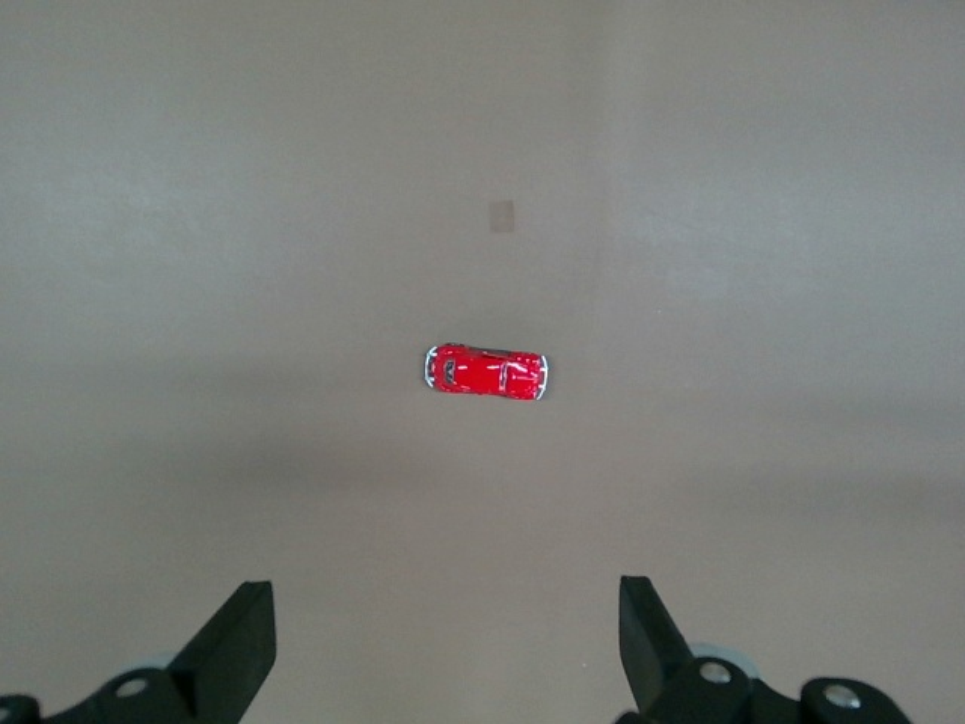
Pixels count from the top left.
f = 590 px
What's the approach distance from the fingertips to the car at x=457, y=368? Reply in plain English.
The forward distance from the fingertips along the approach axis to the car at x=457, y=368 is 39.0cm.

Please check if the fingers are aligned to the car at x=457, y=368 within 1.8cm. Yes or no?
no

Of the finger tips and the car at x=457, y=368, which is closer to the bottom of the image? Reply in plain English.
The finger tips are nearer the bottom of the image than the car at x=457, y=368.

